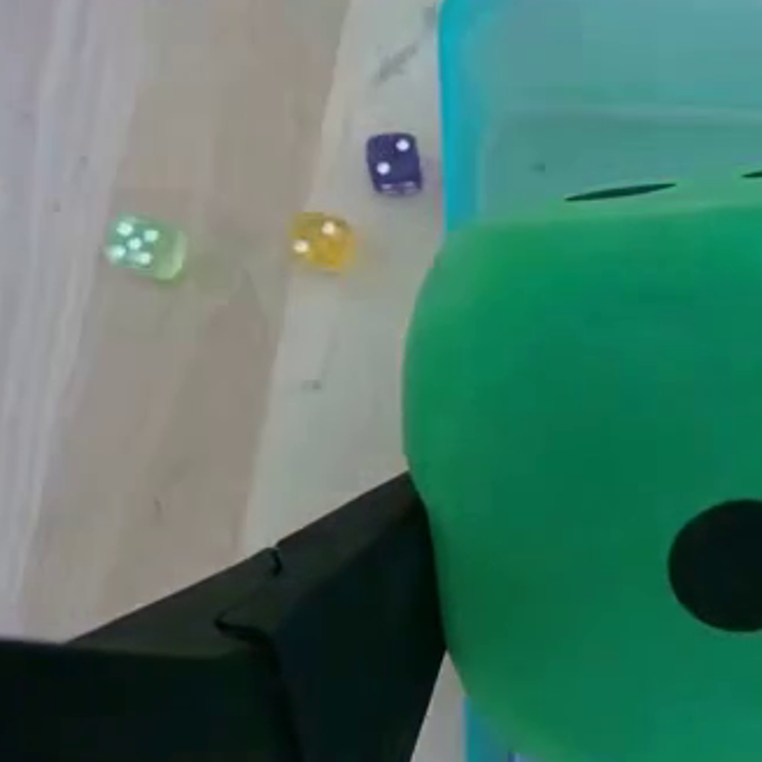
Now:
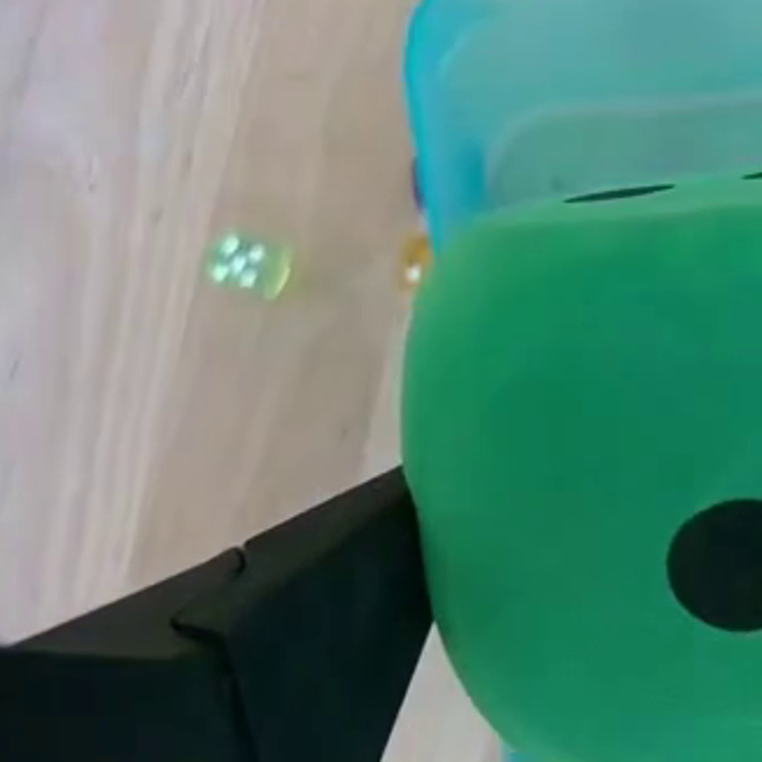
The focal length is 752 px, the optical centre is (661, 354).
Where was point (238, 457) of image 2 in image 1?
[141, 425]
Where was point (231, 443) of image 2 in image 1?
[134, 413]
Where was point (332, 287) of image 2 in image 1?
[225, 267]
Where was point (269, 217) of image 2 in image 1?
[164, 207]
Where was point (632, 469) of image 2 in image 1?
moved
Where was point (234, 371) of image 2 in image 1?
[134, 346]
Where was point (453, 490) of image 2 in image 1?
moved
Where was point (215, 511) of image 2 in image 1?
[120, 477]
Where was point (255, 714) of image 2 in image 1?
on the gripper
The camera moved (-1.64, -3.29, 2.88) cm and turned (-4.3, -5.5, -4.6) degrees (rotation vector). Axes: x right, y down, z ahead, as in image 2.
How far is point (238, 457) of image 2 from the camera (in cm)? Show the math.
Match in image 1: (141, 425)
Lens distortion: small
Without the rotation = (141, 425) rotated by (4.3, 5.5, 4.6) degrees = (241, 329)
Parallax in y = 329 - 457 = -128 px
Pixels from centre = 329 - 354 = -25 px
Depth = (focal length * move down - pixels from centre * move ahead) / parallax = (752 * (-3.29) - (-25) * 2.88) / (-128) = (-2474.08 - (-72)) / (-128) = -2402.08 / (-128) = 18.8 cm
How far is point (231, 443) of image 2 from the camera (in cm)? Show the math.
Match in image 1: (134, 413)
Lens distortion: small
Without the rotation = (134, 413) rotated by (4.3, 5.5, 4.6) degrees = (235, 318)
Parallax in y = 318 - 443 = -125 px
Pixels from centre = 318 - 354 = -36 px
Depth = (focal length * move down - pixels from centre * move ahead) / parallax = (752 * (-3.29) - (-36) * 2.88) / (-125) = (-2474.08 - (-103.68)) / (-125) = -2370.4 / (-125) = 19.0 cm
